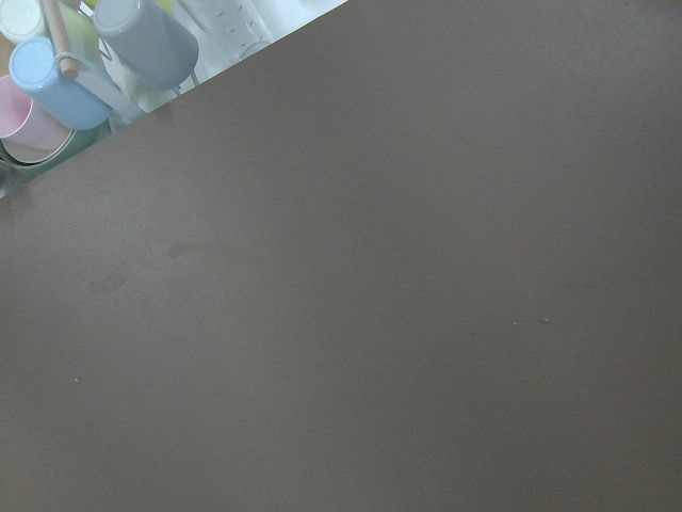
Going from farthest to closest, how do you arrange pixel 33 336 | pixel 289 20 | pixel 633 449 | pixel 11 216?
1. pixel 289 20
2. pixel 11 216
3. pixel 33 336
4. pixel 633 449

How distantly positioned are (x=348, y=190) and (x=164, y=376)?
23.2 cm

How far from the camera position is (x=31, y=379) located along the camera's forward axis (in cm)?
47.4

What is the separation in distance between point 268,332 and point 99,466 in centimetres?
19.6

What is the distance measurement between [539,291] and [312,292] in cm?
18.1

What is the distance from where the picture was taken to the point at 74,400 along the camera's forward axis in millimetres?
458

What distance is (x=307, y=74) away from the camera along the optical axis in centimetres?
46.0

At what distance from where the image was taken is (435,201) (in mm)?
410

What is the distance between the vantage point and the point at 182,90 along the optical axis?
1.879 feet

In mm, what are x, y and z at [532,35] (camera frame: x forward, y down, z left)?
(414, -187, -160)

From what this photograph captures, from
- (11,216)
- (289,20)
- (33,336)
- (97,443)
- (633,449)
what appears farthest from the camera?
(289,20)

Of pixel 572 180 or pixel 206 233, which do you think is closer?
pixel 572 180

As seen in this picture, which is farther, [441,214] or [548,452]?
[441,214]

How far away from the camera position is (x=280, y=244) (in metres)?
0.436

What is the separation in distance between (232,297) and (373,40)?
0.264 meters

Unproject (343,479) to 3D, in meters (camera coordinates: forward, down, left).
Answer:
(0.387, 0.172, -0.002)

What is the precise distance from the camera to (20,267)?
1.644 feet

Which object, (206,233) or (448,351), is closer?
(448,351)

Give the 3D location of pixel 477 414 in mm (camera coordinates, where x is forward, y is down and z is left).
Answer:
(372, 117, -102)

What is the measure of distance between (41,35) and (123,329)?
0.295 meters

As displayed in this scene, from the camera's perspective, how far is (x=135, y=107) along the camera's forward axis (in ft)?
1.719

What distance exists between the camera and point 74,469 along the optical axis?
0.445 meters

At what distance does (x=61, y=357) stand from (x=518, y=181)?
44.2 cm
